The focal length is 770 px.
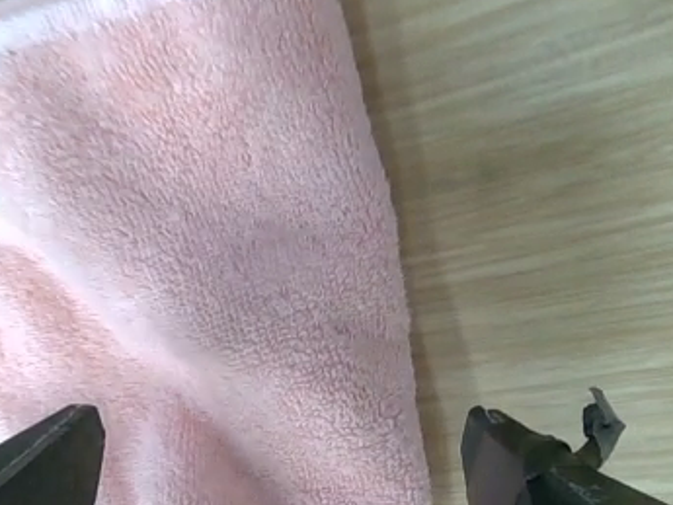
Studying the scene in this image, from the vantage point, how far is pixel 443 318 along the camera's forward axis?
18.8 centimetres

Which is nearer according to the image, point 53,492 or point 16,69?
point 53,492

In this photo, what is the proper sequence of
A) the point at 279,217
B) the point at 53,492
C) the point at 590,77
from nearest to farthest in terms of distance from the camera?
the point at 53,492
the point at 590,77
the point at 279,217

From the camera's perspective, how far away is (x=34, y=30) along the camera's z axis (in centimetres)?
19.9

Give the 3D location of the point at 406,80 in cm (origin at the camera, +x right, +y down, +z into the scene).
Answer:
(1.5, -3.8, 17.6)

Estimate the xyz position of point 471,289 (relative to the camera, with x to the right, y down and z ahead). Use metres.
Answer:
(0.032, 0.009, 0.184)

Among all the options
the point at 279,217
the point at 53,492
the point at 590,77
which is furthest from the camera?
the point at 279,217

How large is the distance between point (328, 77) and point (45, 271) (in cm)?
10.0

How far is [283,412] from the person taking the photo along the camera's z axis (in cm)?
19.4

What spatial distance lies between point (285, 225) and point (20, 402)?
105 mm

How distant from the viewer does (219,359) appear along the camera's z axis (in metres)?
0.20

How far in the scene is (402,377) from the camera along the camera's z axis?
0.19 m

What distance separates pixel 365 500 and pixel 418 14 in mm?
116

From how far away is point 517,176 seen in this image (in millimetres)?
174

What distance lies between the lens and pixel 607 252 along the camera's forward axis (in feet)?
0.56

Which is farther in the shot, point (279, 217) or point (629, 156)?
point (279, 217)

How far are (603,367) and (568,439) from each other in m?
0.02

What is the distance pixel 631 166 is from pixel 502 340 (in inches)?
1.90

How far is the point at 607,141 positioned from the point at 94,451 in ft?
0.40

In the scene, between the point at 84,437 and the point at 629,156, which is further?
the point at 629,156

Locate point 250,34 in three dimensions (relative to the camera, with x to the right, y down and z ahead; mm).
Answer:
(-20, -49, 179)

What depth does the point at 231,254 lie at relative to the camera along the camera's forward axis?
19.4 centimetres

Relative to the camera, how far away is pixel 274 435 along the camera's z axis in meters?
0.20
